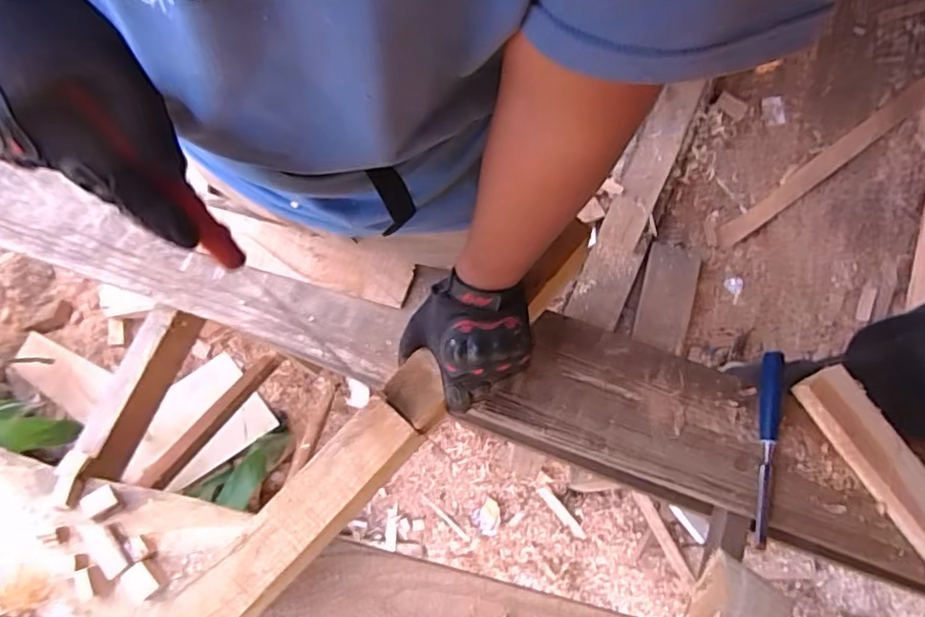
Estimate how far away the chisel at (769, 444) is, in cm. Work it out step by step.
Endpoints: (773, 351), (764, 548)
True span: about 22.7 cm
Apparent span = sqrt((773 - 764)^2 + (548 - 351)^2) = 197 px
Focal length: about 570 px
Distance from the camera = focal length * true span / apparent span = 570 * 22.7 / 197 = 65.7 cm
